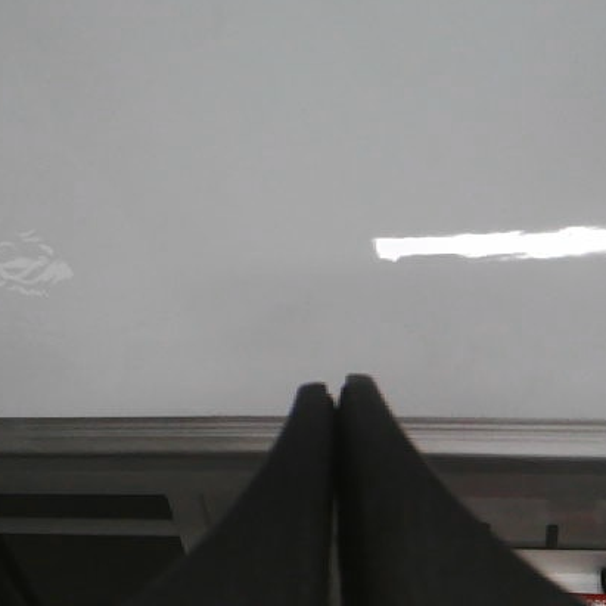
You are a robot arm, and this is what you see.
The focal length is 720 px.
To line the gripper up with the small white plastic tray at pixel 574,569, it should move 14.4 cm to the right and 27.0 cm down.
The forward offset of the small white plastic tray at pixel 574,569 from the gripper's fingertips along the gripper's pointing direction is 23.8 cm.
